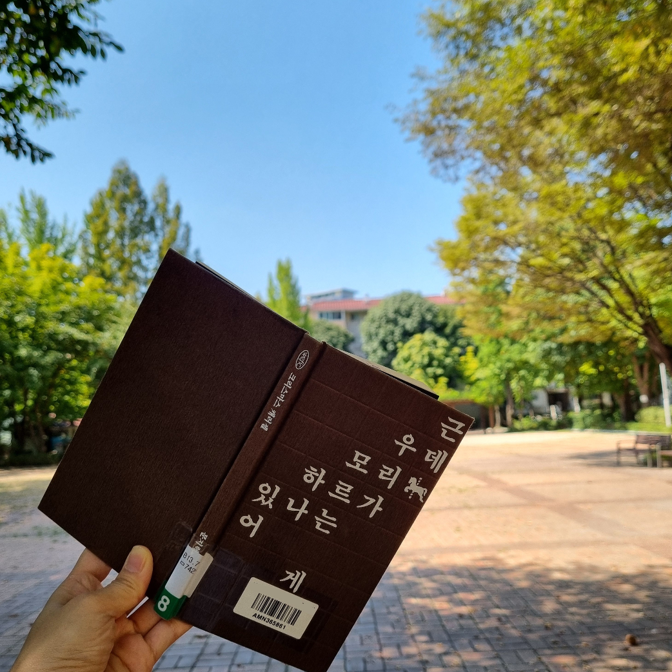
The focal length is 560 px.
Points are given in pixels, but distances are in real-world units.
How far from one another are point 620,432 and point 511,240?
1429cm

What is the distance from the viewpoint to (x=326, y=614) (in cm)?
80

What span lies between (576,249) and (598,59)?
16.5 ft

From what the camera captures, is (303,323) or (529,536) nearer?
(529,536)

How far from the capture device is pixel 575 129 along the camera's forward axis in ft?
18.1

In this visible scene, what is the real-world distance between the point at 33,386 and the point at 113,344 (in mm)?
2512

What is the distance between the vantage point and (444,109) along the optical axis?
23.0 feet

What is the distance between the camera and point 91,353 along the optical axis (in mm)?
15722

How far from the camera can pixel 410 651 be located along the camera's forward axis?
135 inches

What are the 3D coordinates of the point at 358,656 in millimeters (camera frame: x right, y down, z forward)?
(140, 1961, 3391)

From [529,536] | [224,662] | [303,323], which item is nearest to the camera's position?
[224,662]

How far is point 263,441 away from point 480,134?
7.02m

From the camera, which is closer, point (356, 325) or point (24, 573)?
point (24, 573)

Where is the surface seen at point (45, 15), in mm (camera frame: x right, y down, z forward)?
(-1984, -2190, 3808)

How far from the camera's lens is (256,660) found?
3.39 metres

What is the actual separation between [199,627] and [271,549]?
0.60 feet

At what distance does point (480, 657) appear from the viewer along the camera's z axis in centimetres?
329

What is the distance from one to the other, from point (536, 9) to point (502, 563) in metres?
5.10

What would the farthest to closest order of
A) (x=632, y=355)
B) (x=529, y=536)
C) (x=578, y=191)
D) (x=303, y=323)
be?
(x=303, y=323) → (x=632, y=355) → (x=578, y=191) → (x=529, y=536)

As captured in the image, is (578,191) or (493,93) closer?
(493,93)

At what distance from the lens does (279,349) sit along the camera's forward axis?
0.75 meters

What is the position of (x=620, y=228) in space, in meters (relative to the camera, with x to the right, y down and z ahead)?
(4.25, -1.60, 8.35)

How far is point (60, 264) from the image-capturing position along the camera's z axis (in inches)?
648
